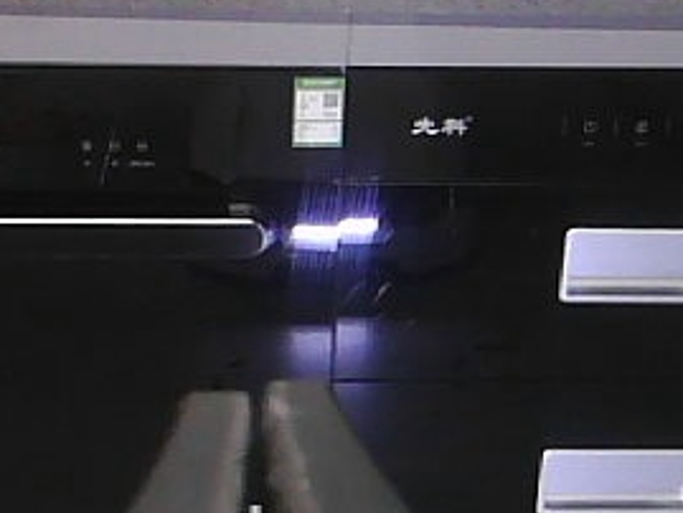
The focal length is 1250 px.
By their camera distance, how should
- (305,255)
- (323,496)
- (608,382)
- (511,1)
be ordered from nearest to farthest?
1. (323,496)
2. (511,1)
3. (305,255)
4. (608,382)

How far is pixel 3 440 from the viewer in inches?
47.28

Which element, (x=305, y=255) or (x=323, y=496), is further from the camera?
(x=305, y=255)

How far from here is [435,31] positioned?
3.567 ft

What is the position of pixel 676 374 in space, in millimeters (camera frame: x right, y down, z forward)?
(322, 112, 1262)

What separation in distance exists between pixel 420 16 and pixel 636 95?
210 mm

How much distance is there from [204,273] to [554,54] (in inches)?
14.57

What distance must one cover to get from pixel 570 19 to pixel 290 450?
1033mm

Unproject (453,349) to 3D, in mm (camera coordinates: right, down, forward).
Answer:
(105, 88, 1222)

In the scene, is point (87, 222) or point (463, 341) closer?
point (87, 222)

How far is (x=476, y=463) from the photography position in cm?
127.9

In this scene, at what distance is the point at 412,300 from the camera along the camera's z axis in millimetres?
1195

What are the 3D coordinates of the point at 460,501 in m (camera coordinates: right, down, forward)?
(0.117, 0.244, 1.297)

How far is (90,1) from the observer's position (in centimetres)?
103.7

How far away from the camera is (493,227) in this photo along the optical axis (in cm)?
117.4

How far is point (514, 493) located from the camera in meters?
1.30

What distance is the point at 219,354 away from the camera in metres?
1.19

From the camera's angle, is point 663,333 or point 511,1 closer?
point 511,1

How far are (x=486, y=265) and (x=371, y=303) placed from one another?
112mm

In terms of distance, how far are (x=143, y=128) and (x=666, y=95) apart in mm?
465

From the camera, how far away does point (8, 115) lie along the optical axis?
1073 millimetres

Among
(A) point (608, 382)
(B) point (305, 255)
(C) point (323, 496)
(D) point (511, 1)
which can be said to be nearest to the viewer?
(C) point (323, 496)

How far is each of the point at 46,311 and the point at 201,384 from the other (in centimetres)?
16.4
